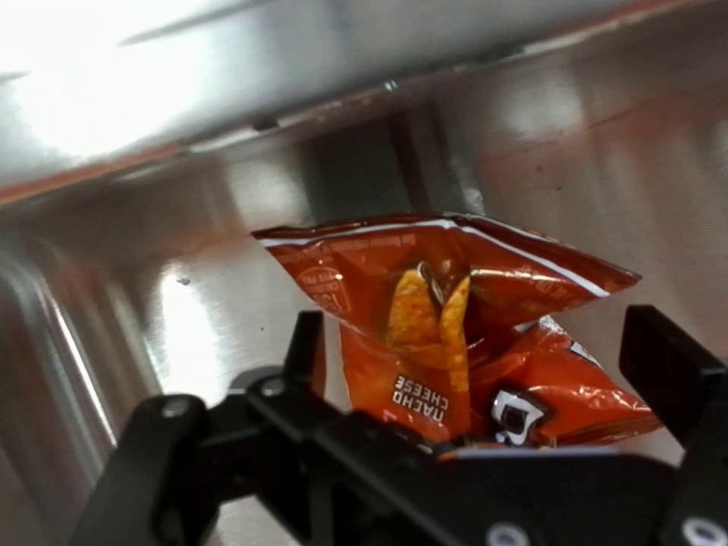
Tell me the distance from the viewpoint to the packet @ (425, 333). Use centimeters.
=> Roughly 19.5 cm from the viewpoint.
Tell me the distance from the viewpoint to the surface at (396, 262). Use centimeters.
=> Roughly 19.0 cm from the viewpoint.
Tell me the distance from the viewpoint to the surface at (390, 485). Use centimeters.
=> Roughly 8.1 cm from the viewpoint.
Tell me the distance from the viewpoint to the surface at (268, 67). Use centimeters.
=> Roughly 11.6 cm from the viewpoint.
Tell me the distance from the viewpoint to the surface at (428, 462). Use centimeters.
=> Roughly 8.7 cm from the viewpoint.
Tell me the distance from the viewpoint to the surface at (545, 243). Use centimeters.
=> Roughly 18.9 cm from the viewpoint.
